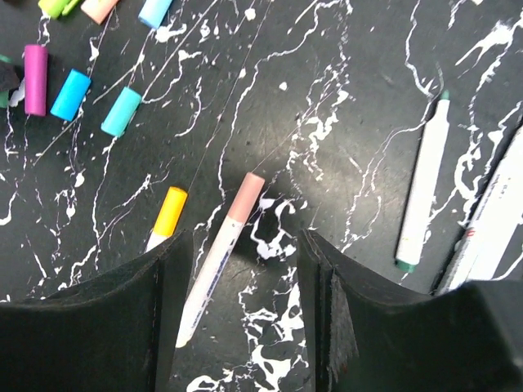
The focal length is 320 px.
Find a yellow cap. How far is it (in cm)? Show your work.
Position in the image: (169, 214)
Opposite edges: (161, 235), (179, 189)
Apparent span = √((179 - 161)² + (235 - 189)²) = 49 px
Physical span ≈ 3.1 cm
Distance = focal length × physical span / apparent span = 320 × 3.1 / 49 = 20.2 cm
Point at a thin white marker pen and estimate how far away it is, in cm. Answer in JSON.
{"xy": [496, 216], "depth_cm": 19.1}
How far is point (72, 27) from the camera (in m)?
0.203
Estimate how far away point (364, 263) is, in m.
0.206
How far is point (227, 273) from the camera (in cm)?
21.1
